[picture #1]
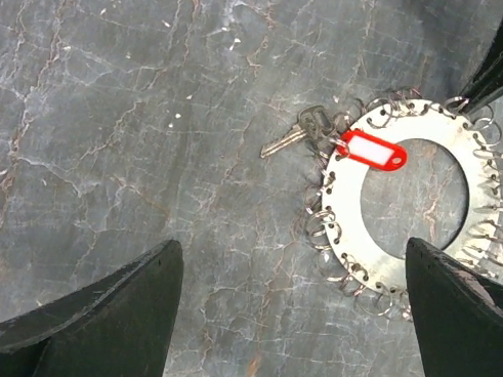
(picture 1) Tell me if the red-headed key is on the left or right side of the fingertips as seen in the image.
Right.
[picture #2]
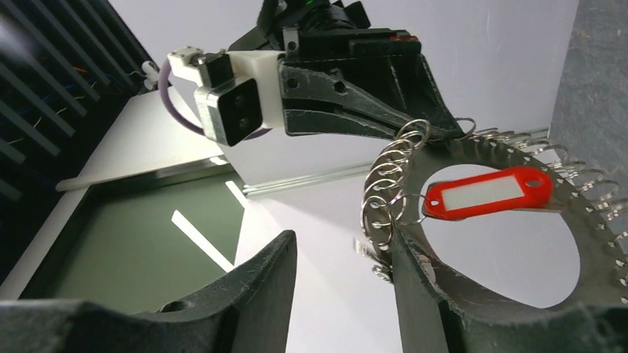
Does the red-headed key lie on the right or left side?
Right.
